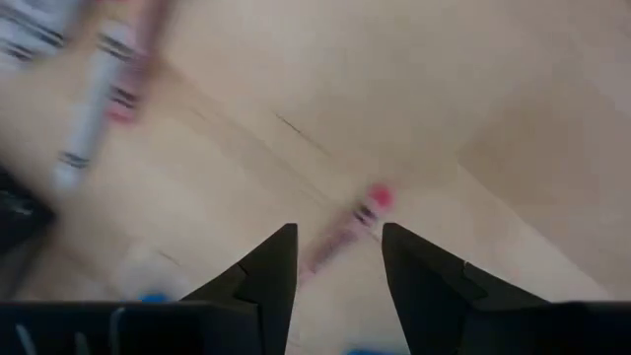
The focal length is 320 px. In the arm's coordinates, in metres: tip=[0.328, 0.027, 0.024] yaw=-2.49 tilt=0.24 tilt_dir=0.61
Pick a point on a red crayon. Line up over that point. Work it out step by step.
Red crayon: at (345, 235)
Where the gripper would land: (356, 201)
Error right in the picture ~ -0.004 m
Error up in the picture ~ -0.016 m
Picture right, in the arm's axes = (cos(yaw), sin(yaw)) = (cos(-2.49), sin(-2.49)) = (-0.795, -0.606)
Picture up, in the arm's axes = (-sin(yaw), cos(yaw)) = (0.606, -0.795)
Move = error right * picture right + error up * picture up = -0.004 * (-0.795, -0.606) + (-0.016) * (0.606, -0.795) = (-0.007, 0.015) m
Goal = tip + move = (0.328, 0.027) + (-0.007, 0.015) = (0.321, 0.042) m
Distance to move = sqrt((-0.007)**2 + 0.015**2) = 0.017 m
Lined up before the move (within 0.02 m)? 0.017 < 0.02, so yes
